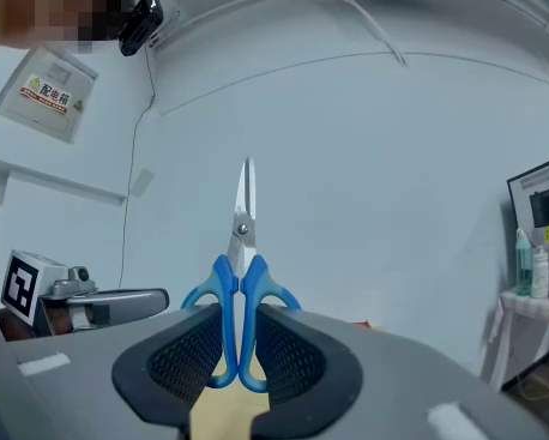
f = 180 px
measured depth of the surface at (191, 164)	93.9 cm.
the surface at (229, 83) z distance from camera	98.0 cm.
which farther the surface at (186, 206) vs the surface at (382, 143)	The surface at (186, 206).
